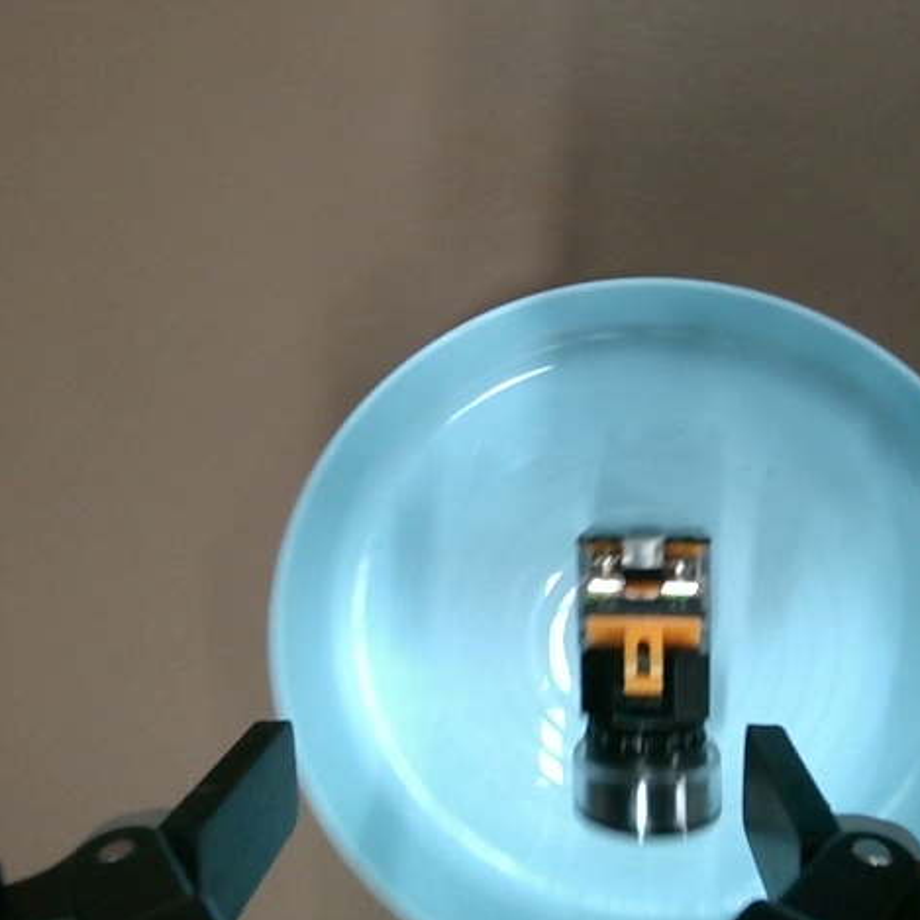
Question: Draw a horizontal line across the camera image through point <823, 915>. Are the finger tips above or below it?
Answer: above

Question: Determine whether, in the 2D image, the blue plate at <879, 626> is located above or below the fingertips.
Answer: above

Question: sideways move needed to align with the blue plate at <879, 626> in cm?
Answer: right 8.6

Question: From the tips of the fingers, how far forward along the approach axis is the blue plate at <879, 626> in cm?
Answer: 2.4

